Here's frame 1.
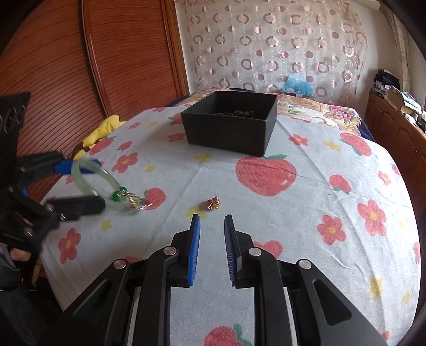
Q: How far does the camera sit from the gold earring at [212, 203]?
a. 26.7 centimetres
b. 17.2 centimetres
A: b.
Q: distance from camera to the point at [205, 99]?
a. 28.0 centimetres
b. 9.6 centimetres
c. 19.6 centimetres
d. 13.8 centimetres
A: a.
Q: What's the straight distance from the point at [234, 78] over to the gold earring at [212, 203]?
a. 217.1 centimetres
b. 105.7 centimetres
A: a.
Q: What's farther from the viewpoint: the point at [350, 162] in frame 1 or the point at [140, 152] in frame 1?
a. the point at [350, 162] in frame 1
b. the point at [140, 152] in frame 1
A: b.
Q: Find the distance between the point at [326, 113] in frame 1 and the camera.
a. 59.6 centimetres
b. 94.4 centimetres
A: b.
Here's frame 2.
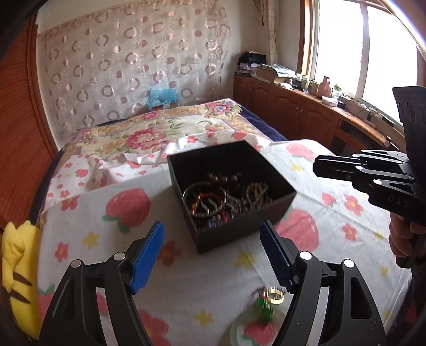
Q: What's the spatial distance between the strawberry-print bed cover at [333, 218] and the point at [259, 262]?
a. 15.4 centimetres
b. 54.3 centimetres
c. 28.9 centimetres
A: a.
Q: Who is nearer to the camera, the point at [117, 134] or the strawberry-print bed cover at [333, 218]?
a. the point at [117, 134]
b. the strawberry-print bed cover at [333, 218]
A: b.
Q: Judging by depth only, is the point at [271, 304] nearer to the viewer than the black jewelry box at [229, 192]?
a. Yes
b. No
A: a.
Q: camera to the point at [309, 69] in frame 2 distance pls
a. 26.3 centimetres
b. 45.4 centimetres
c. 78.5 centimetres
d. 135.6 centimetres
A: d.
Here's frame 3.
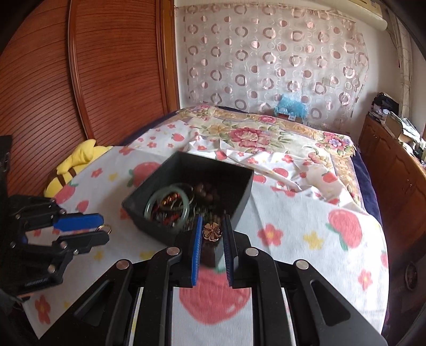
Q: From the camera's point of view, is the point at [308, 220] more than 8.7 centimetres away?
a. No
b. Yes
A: b.
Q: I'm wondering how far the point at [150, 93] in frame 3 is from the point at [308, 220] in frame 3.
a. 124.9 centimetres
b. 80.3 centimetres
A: a.
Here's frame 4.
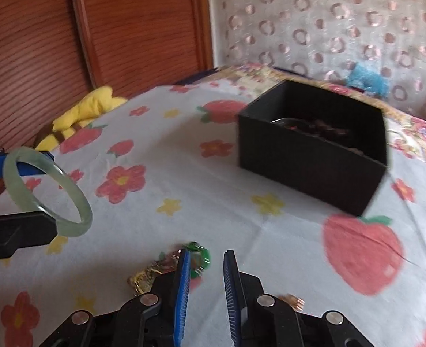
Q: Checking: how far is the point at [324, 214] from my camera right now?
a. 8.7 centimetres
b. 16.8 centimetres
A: b.
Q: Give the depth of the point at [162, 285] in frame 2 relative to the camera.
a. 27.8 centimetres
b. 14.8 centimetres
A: b.
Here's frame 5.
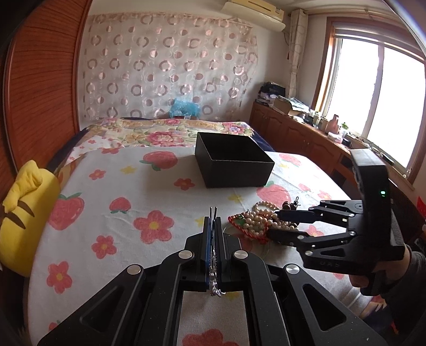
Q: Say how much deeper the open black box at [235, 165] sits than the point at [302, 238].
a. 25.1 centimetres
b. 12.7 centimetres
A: b.
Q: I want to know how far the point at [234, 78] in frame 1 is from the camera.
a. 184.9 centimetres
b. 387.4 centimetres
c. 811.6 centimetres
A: a.
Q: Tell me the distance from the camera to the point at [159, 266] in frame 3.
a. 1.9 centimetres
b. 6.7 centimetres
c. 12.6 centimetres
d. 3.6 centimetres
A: b.
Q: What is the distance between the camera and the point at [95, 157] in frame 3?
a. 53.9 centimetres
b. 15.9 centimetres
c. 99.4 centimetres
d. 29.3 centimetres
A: a.
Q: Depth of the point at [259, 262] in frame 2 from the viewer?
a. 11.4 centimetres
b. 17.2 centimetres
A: b.
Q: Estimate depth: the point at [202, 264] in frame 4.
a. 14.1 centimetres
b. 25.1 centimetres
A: a.
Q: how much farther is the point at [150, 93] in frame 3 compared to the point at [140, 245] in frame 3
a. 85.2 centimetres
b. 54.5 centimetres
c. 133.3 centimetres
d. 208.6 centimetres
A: a.
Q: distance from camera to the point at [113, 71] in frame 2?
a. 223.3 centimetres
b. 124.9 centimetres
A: b.
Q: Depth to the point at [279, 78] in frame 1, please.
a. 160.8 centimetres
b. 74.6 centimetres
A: a.
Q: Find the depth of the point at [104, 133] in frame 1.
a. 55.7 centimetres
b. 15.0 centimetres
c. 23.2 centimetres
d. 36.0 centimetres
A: a.
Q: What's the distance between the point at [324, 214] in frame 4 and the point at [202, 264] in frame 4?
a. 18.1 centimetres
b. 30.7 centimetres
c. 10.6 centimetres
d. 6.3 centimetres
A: c.
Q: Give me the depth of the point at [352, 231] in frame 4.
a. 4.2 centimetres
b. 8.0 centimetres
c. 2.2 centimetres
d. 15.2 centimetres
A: d.
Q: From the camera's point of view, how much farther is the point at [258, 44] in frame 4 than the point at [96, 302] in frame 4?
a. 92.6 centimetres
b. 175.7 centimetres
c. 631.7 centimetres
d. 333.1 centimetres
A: b.
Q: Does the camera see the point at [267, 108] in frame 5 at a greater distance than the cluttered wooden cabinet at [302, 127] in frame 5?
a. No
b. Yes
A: b.
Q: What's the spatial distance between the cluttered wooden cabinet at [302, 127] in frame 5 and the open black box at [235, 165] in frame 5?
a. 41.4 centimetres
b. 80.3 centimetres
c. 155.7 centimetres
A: c.
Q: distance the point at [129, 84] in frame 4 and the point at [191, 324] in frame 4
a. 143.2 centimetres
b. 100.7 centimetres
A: b.
